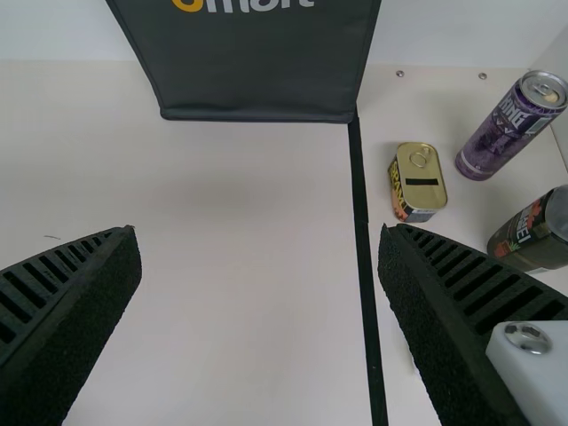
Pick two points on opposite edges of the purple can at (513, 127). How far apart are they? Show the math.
True size ≈ 5.8 cm
Opposite edges: (495, 107), (528, 143)
Size in pixels = √((528 - 495)² + (143 - 107)²) = 49 px
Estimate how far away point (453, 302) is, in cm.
7.7
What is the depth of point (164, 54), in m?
0.431
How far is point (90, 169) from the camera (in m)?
0.498
